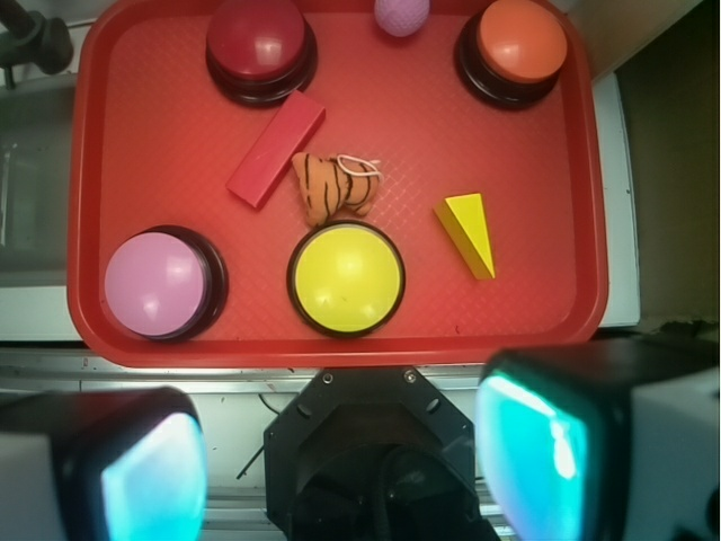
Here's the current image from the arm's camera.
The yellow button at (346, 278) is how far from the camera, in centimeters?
about 24.7 centimeters

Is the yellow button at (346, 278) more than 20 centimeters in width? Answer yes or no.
no

